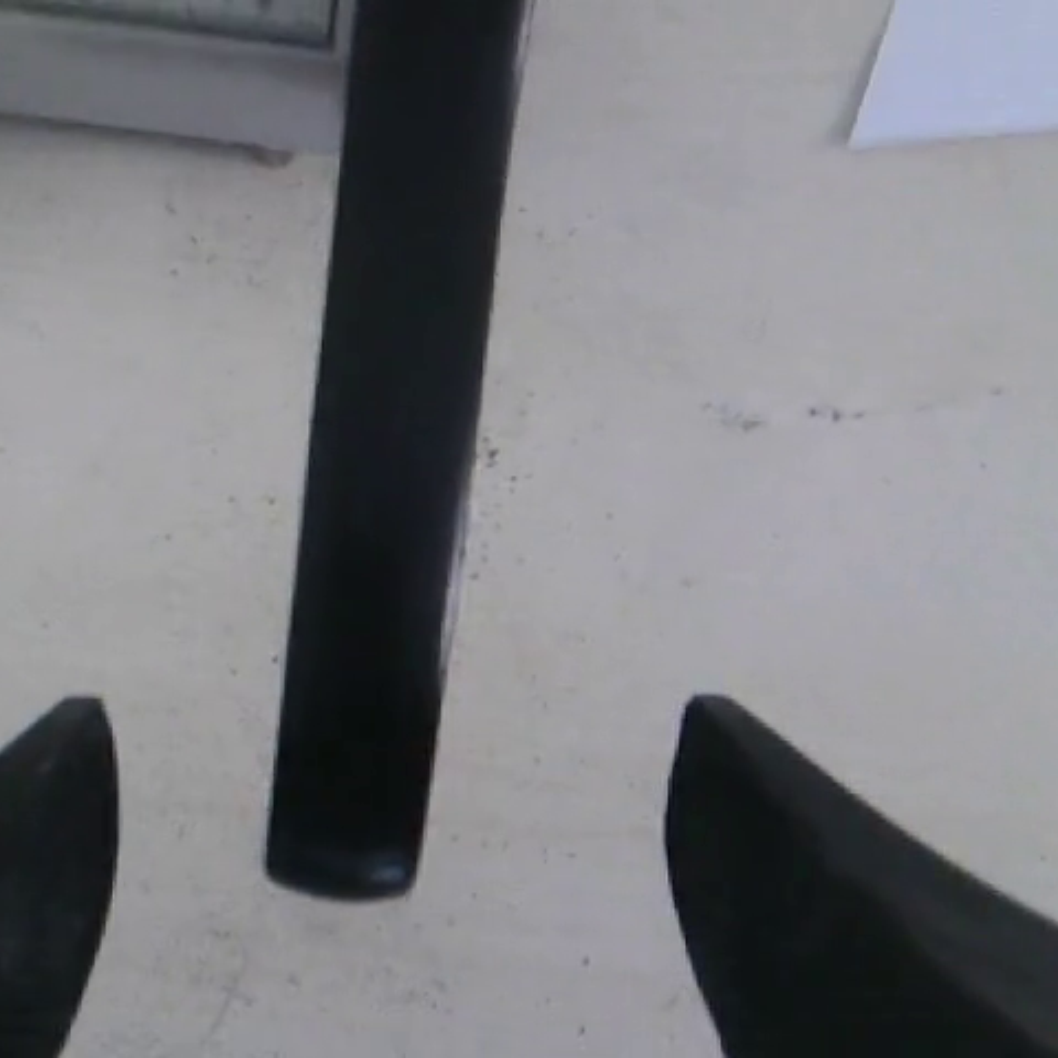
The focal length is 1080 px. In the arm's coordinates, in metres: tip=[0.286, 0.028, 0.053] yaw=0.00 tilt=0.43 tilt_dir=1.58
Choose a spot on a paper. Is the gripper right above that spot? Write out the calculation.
Paper: at (966, 67)
Going straight down, the gripper lands at: (393, 699)
Offset right in the picture ≈ 0.097 m
Offset up in the picture ≈ 0.110 m
Picture right, in the arm's axes = (cos(yaw), sin(yaw)) = (cos(0.00), sin(0.00)) = (1.000, 0.000)
Picture up, in the arm's axes = (-sin(yaw), cos(yaw)) = (0.000, 1.000)
Move = offset right × picture right + offset up × picture up = 0.097 × (1.000, 0.000) + 0.110 × (0.000, 1.000) = (0.097, 0.110) m
New position = tip + move = (0.286, 0.028) + (0.097, 0.110) = (0.383, 0.138) m
Distance to move = √(0.097² + 0.110²) = 0.147 m
Lined up (within 0.02 m)? 0.147 ≥ 0.02, so no
